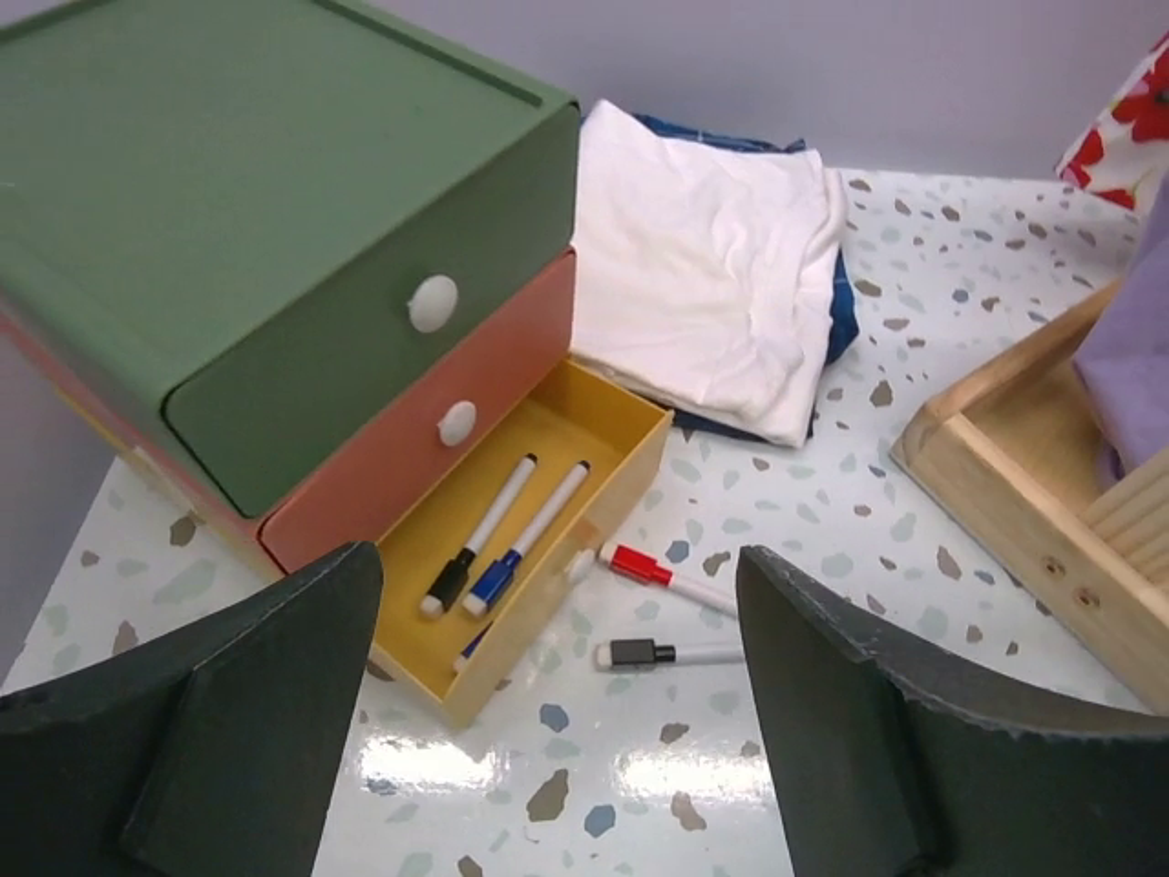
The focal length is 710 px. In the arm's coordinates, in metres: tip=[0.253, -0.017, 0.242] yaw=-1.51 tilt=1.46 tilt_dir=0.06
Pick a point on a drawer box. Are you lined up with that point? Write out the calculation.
Drawer box: pixel (265, 214)
Where the gripper would land if it went straight down: (561, 777)
Offset right in the image ~ -0.097 m
Offset up in the image ~ 0.124 m
Image right, in the arm's axes = (cos(yaw), sin(yaw)) = (cos(-1.51), sin(-1.51)) = (0.061, -0.998)
Image up, in the arm's axes = (-sin(yaw), cos(yaw)) = (0.998, 0.061)
Move = offset right * image right + offset up * image up = -0.097 * (0.061, -0.998) + 0.124 * (0.998, 0.061) = (0.118, 0.104) m
Target = tip + move = (0.253, -0.017) + (0.118, 0.104) = (0.371, 0.087) m
Length of the move = sqrt(0.118**2 + 0.104**2) = 0.157 m
Lined up (within 0.02 m)? 0.157 >= 0.02, so no
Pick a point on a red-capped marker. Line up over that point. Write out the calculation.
Red-capped marker: pixel (627, 561)
Where the gripper would land if it went straight down: (561, 777)
Offset right in the image ~ 0.034 m
Offset up in the image ~ 0.107 m
Image right, in the arm's axes = (cos(yaw), sin(yaw)) = (cos(-1.51), sin(-1.51)) = (0.061, -0.998)
Image up, in the arm's axes = (-sin(yaw), cos(yaw)) = (0.998, 0.061)
Move = offset right * image right + offset up * image up = 0.034 * (0.061, -0.998) + 0.107 * (0.998, 0.061) = (0.109, -0.027) m
Target = tip + move = (0.253, -0.017) + (0.109, -0.027) = (0.362, -0.044) m
Length of the move = sqrt(0.109**2 + (-0.027)**2) = 0.112 m
Already lined up (within 0.02 m)? 0.112 >= 0.02, so no
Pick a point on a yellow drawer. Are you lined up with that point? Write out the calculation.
Yellow drawer: pixel (578, 419)
Where the gripper would land if it went straight down: (561, 777)
Offset right in the image ~ 0.005 m
Offset up in the image ~ 0.199 m
Image right, in the arm's axes = (cos(yaw), sin(yaw)) = (cos(-1.51), sin(-1.51)) = (0.061, -0.998)
Image up, in the arm's axes = (-sin(yaw), cos(yaw)) = (0.998, 0.061)
Move = offset right * image right + offset up * image up = 0.005 * (0.061, -0.998) + 0.199 * (0.998, 0.061) = (0.199, 0.007) m
Target = tip + move = (0.253, -0.017) + (0.199, 0.007) = (0.452, -0.010) m
Length of the move = sqrt(0.199**2 + 0.007**2) = 0.199 m
Lined up (within 0.02 m)? 0.199 >= 0.02, so no
